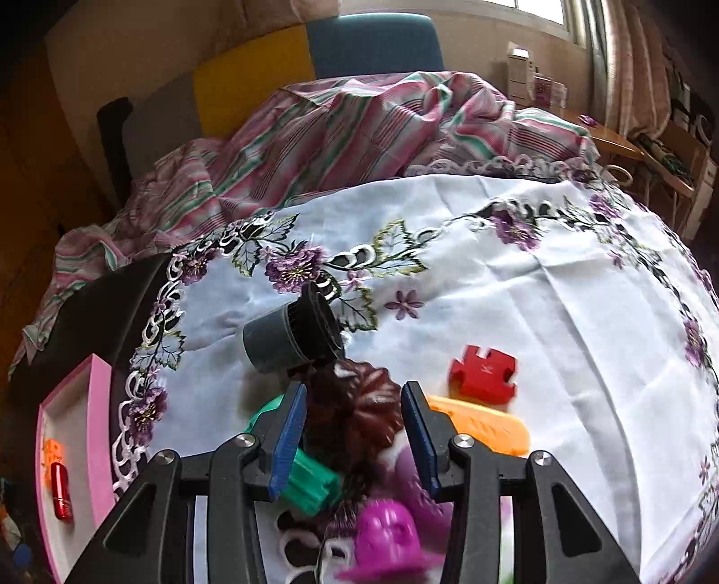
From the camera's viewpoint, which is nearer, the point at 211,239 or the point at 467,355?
the point at 467,355

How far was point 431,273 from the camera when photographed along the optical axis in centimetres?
21.9

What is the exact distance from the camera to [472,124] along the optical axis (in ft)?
1.038

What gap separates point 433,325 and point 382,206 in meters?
0.162

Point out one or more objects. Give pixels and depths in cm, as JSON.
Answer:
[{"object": "magenta toy", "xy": [387, 535], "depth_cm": 9.9}, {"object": "grey-black cylinder", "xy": [288, 337], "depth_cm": 16.8}]

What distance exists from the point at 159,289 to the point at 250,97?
664mm

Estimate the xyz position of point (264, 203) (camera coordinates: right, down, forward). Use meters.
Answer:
(-0.173, -0.215, 0.488)

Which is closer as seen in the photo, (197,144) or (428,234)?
(428,234)

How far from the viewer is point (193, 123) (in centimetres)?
61.1

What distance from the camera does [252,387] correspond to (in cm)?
19.3

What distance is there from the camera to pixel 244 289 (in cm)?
25.8

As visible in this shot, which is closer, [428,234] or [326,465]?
[326,465]

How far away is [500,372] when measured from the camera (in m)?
0.159

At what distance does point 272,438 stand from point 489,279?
0.213 meters

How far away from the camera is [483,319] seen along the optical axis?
0.652 ft

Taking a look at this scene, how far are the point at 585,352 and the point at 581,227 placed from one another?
7.23 inches

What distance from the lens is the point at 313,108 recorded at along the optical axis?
44.3 cm

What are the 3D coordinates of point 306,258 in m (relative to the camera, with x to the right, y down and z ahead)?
(-0.047, -0.055, 0.271)
